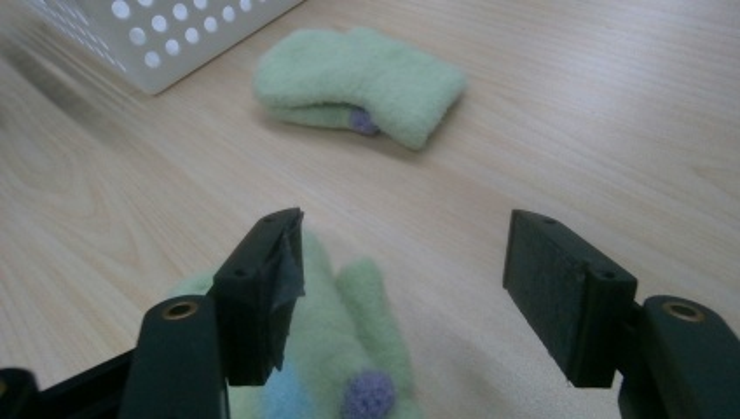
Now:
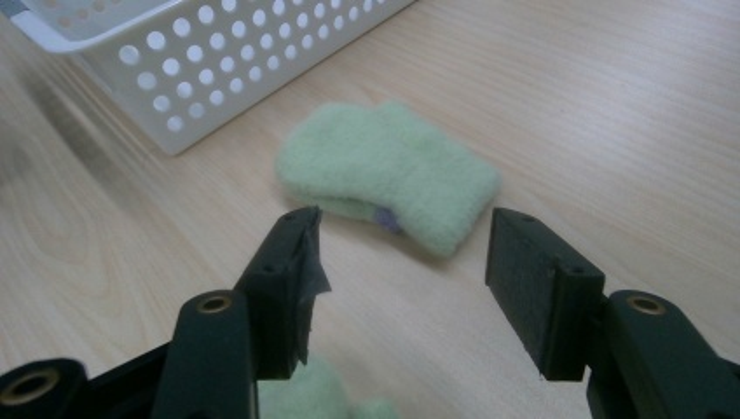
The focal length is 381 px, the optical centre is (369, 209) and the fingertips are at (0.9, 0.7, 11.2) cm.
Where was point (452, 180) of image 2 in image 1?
[421, 80]
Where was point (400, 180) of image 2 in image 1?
[371, 80]
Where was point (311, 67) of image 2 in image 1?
[283, 13]
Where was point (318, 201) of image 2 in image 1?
[295, 114]
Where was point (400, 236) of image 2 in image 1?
[375, 137]
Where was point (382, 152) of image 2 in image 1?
[354, 58]
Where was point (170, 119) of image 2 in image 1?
[147, 54]
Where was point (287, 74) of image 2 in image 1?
[259, 18]
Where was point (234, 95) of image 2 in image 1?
[209, 34]
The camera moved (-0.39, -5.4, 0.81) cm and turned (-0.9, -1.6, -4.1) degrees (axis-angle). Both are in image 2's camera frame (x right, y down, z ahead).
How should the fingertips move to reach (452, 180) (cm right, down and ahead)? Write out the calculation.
Same point in image 1: (421, 80)
Lens distortion: small
Without the rotation = (421, 80) rotated by (0.9, 1.6, 4.1) degrees = (442, 77)
Parallax in y = 77 − 180 = -103 px
Pixels from centre = 77 − 209 = -132 px
Depth = (focal length × move down − pixels from centre × move ahead) / parallax = (381 × (-5.4) − (-132) × 0.81) / (-103) = (-2057.4 − (-106.92)) / (-103) = -1950.48 / (-103) = 18.9 cm
Right of the camera = (x − centre x) × depth / focal length = (452 − 369) × 18.9 / 381 = 4.1 cm
Down from the camera = (y − centre y) × depth / focal length = (180 − 209) × 18.9 / 381 = -1.4 cm
From the fingertips = (right, down, depth) − fingertips = (4.1, -1.4, 18.9) − (0.9, 0.7, 11.2) = (3.2, -2.1, 7.7) cm
Is that point where the fingertips would close? no
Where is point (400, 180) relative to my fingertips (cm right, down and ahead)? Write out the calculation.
Same point in image 1: (371, 80)
Lens distortion: small
Without the rotation = (371, 80) rotated by (0.9, 1.6, 4.1) degrees = (391, 74)
Parallax in y = 74 − 180 = -106 px
Pixels from centre = 74 − 209 = -135 px
Depth = (focal length × move down − pixels from centre × move ahead) / parallax = (381 × (-5.4) − (-135) × 0.81) / (-106) = (-2057.4 − (-109.35)) / (-106) = -1948.05 / (-106) = 18.4 cm
Right of the camera = (x − centre x) × depth / focal length = (400 − 369) × 18.4 / 381 = 1.5 cm
Down from the camera = (y − centre y) × depth / focal length = (180 − 209) × 18.4 / 381 = -1.4 cm
From the fingertips = (right, down, depth) − fingertips = (1.5, -1.4, 18.4) − (0.9, 0.7, 11.2) = (0.6, -2.1, 7.2) cm
Is that point where the fingertips would close? no
